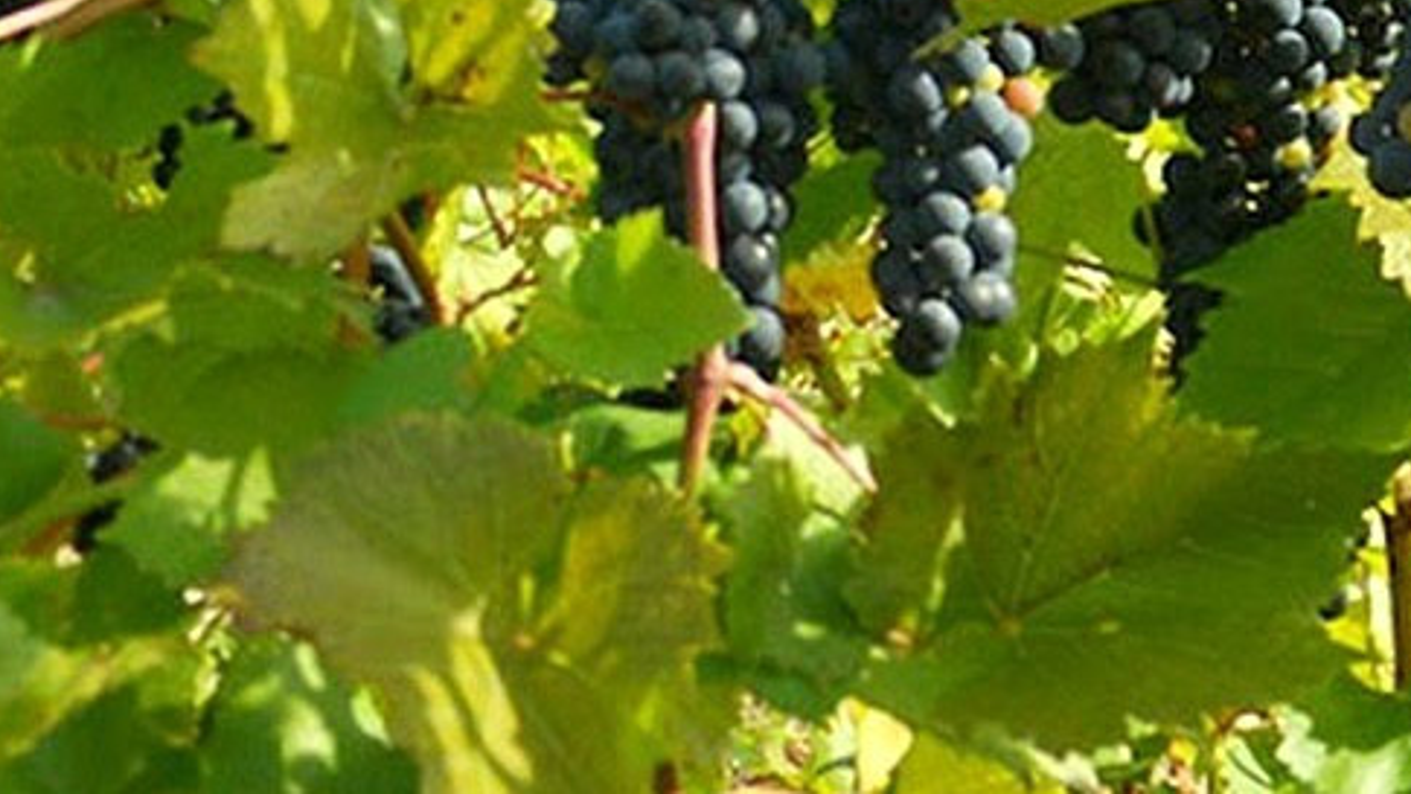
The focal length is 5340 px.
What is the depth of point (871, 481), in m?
1.394
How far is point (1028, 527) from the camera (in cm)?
136.5
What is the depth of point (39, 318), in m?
1.340
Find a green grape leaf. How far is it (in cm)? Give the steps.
Position in the image: (1098, 556)
Endpoints: (853, 580), (1354, 533)
Apparent span = sqrt((1354 - 853)^2 + (580 - 533)^2) = 503 px
Actual span: about 12.9 cm
Depth = focal length * actual span / apparent span = 5340 * 12.9 / 503 = 137.0 cm
